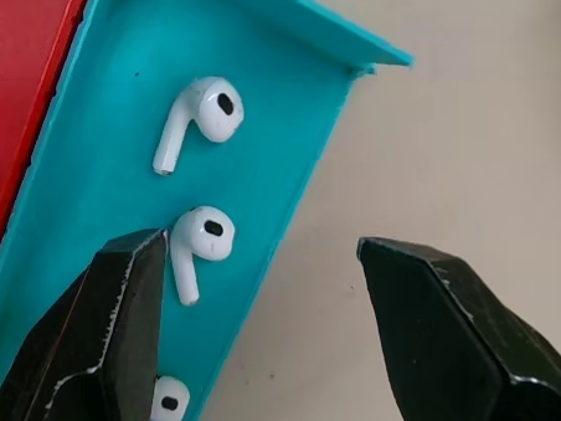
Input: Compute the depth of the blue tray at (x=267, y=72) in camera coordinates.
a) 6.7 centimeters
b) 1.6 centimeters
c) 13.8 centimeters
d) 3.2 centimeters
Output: c) 13.8 centimeters
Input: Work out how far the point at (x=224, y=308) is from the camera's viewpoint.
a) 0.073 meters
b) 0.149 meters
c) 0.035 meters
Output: b) 0.149 meters
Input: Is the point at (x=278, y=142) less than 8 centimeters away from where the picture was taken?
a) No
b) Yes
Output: a) No
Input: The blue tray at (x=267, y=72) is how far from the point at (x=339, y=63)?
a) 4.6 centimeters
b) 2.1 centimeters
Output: b) 2.1 centimeters
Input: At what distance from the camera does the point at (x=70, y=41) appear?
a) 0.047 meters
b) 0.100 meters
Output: b) 0.100 meters
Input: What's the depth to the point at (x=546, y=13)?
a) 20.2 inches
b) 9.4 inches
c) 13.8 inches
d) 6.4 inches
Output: d) 6.4 inches
